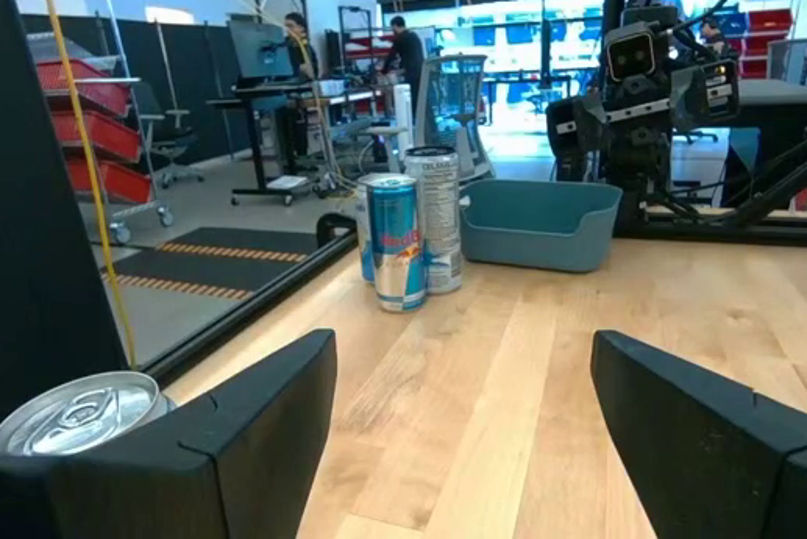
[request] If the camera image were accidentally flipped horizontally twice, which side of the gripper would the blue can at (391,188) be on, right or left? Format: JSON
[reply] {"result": "left"}
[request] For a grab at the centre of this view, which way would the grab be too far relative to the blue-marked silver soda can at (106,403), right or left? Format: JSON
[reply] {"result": "right"}
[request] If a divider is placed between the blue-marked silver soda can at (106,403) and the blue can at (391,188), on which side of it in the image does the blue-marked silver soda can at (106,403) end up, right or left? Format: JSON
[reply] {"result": "left"}
